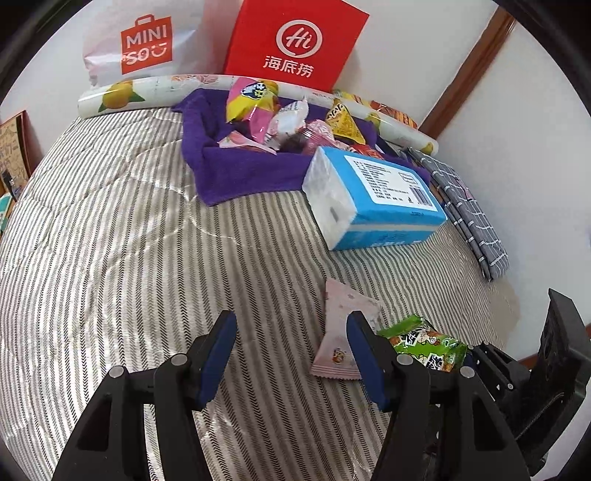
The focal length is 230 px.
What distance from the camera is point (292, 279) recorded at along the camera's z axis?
0.575 ft

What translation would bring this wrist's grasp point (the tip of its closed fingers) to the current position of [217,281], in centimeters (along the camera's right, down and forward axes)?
(-5.2, -1.8, 2.4)

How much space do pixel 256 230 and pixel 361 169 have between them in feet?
0.37

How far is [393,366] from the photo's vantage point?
71 mm

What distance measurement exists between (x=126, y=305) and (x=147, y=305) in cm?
1.6

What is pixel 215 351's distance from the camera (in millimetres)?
83

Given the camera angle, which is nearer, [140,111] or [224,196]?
[224,196]

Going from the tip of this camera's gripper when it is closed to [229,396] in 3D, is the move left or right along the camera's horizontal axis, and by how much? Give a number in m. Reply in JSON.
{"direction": "left", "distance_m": 0.037}

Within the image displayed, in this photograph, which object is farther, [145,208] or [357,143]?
[357,143]

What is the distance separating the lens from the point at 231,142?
18.7cm

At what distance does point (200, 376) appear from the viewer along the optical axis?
6.7cm

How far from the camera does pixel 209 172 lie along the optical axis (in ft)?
0.59

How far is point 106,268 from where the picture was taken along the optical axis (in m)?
0.13

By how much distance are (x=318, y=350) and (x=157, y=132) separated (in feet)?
1.03

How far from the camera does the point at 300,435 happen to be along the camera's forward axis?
0.369ft

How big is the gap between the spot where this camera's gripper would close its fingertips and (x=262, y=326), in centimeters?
2.8

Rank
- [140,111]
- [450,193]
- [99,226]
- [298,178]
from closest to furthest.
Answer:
1. [99,226]
2. [298,178]
3. [140,111]
4. [450,193]

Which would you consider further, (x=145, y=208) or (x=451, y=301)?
(x=451, y=301)

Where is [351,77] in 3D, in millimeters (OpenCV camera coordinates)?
(159, -472, 447)

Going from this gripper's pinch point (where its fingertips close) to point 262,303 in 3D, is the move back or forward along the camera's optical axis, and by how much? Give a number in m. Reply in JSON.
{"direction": "forward", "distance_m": 0.026}

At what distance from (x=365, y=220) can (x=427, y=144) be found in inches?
21.54

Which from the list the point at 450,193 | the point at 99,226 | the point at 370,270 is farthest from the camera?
the point at 450,193

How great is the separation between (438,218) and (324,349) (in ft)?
0.65

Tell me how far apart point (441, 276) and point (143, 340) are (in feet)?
1.04

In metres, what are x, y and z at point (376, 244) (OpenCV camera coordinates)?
(0.087, -0.013, 0.223)

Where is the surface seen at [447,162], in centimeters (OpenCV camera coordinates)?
(54.5, -32.8, 60.6)

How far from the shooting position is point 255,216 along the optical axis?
0.660ft
